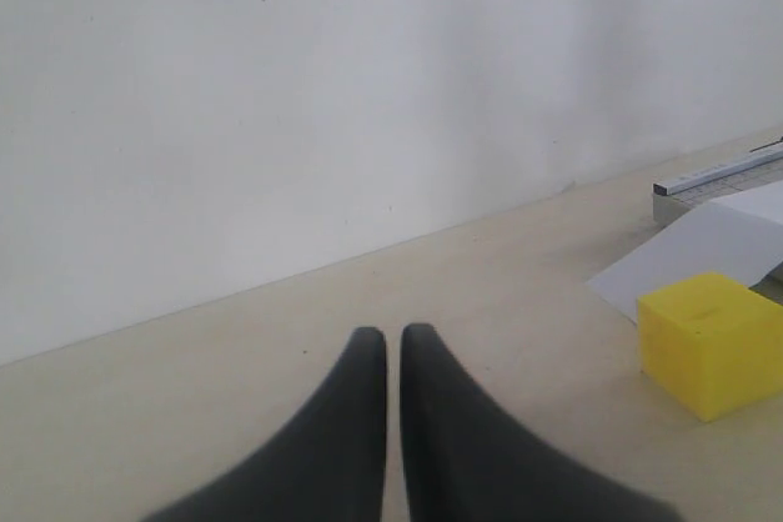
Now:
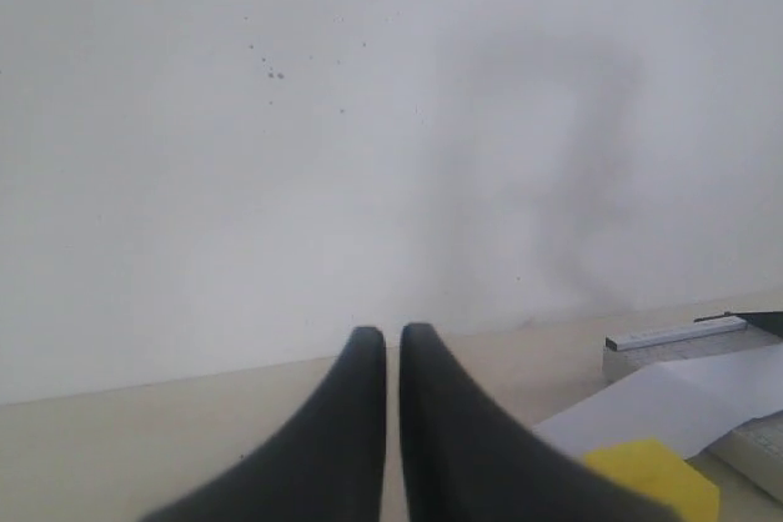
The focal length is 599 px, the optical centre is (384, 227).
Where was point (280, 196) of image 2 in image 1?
[295, 98]
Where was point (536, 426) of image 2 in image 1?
[589, 282]
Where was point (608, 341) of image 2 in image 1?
[656, 187]
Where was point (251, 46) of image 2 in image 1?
out of view
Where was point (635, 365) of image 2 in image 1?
[687, 206]
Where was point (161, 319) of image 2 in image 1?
[206, 240]
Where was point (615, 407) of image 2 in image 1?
[668, 250]
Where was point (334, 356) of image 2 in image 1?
[379, 250]
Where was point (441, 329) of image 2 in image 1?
[482, 206]
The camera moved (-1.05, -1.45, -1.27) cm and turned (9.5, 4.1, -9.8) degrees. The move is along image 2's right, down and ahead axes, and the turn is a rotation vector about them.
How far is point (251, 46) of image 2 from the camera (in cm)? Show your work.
In image 1: out of view, so can't triangulate
Estimated depth: about 61.8 cm
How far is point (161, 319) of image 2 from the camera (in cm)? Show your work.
In image 1: (206, 240)
Lens distortion: small
Without the rotation = (206, 240) rotated by (-9.5, -4.1, 9.8) degrees = (147, 306)
Disparity in x = 147 - 161 = -14 px
Pixels from centre = 147 - 384 = -237 px
Depth = (focal length * move right - pixels from centre * move ahead) / disparity = (599 * (-1.05) - (-237) * (-1.27)) / (-14) = (-628.95 - 300.99) / (-14) = -929.94 / (-14) = 66.4 cm
